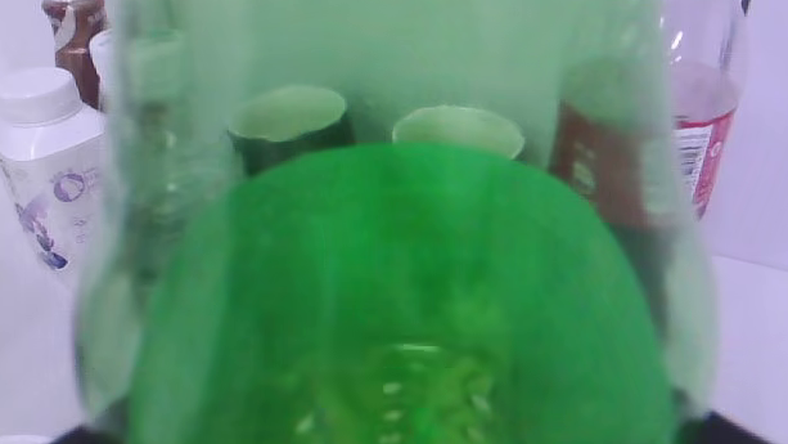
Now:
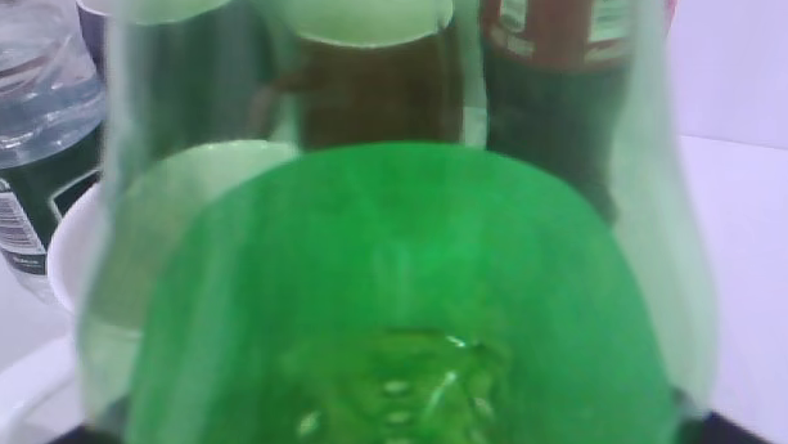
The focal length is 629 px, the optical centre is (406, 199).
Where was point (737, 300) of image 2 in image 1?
[781, 417]
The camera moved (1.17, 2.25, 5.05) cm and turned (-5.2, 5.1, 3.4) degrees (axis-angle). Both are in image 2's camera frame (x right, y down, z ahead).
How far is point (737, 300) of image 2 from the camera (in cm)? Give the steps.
Same point in image 1: (781, 417)
Lens distortion: small
With the camera's turn undone = (781, 417) rotated by (5.2, -5.1, -3.4) degrees = (710, 327)
Shift in x = 710 - 737 = -27 px
Pixels from centre = 710 - 406 = 304 px
Depth = (focal length * move right - pixels from centre * move ahead) / shift = (629 * 1.17 - 304 * 5.05) / (-27) = (735.93 - 1535.2) / (-27) = -799.27 / (-27) = 29.6 cm
